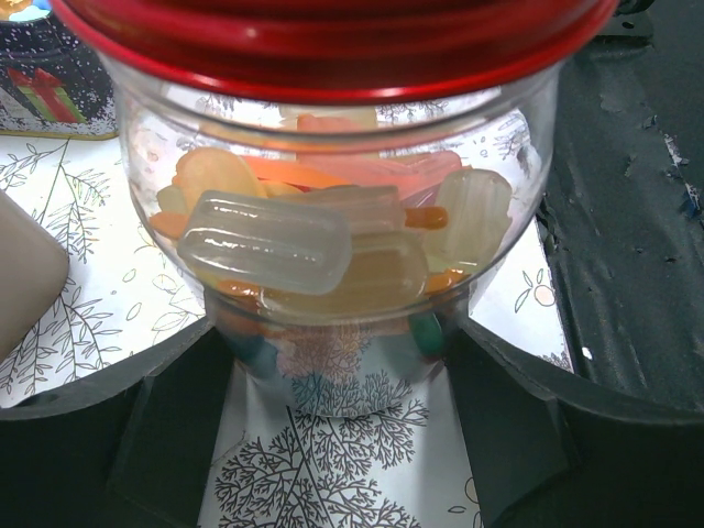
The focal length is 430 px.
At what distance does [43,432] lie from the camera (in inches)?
2.13

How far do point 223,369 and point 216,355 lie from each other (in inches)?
0.40

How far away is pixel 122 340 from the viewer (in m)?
0.15

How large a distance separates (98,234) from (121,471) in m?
0.12

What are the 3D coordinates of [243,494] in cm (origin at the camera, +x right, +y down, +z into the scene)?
(-3.0, 6.8, 12.8)

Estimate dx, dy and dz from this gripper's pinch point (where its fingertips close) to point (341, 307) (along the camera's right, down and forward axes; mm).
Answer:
(1, -11, -75)

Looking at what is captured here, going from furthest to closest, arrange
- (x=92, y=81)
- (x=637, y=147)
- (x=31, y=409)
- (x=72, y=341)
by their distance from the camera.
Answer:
(x=637, y=147), (x=92, y=81), (x=72, y=341), (x=31, y=409)

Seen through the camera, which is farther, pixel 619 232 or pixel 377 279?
pixel 619 232

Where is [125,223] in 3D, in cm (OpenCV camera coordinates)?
(-8.8, -1.8, 17.4)

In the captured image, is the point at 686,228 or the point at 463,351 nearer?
the point at 463,351

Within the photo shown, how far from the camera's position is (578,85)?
0.723 feet

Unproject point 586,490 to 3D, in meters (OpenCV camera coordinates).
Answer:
(0.036, 0.033, 0.063)

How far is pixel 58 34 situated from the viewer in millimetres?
155

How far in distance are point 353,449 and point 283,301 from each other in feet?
0.26

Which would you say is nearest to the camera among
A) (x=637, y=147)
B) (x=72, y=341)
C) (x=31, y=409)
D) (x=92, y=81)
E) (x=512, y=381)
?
(x=31, y=409)

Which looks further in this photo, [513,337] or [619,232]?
[619,232]

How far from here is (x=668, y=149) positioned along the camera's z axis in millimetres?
197

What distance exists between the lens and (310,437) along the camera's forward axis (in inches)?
5.35

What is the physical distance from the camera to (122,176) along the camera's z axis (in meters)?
0.19

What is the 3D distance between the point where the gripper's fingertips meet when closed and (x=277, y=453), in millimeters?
47

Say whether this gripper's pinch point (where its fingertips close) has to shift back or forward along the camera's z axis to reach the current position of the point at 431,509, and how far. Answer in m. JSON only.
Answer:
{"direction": "back", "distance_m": 0.023}

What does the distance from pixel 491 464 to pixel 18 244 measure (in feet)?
0.51

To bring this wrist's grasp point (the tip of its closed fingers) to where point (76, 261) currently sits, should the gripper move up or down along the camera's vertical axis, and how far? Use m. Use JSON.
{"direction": "up", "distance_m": 0.021}

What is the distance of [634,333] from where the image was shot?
0.16 metres

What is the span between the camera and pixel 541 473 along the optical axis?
3.00 inches

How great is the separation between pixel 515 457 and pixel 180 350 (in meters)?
0.08

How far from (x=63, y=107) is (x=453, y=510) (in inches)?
8.36
